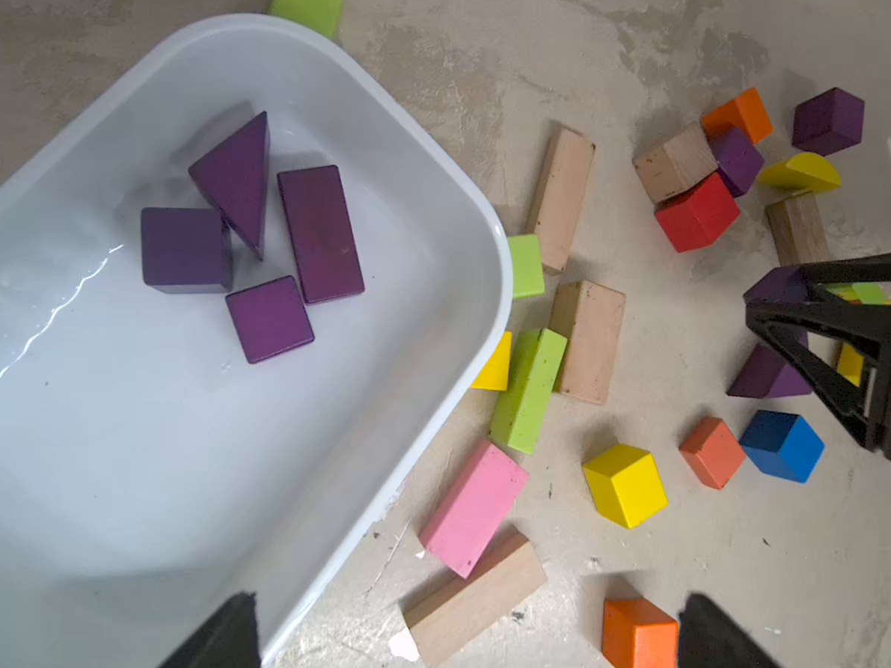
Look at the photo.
Of the yellow cube at (627, 489) and the purple cube at (183, 234), how many sit further left in the photo than the purple cube at (183, 234): one or none? Return JSON.
=> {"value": "none"}
If the purple cube at (183, 234) slid steadily leftward across the picture while the green block at (518, 421) stayed put, would their side-to-side gap shrink at first? Return JSON.
=> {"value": "no"}
The yellow cube at (627, 489) would linger in the frame longest under a pan in which direction, left or right? Return JSON.
=> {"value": "right"}
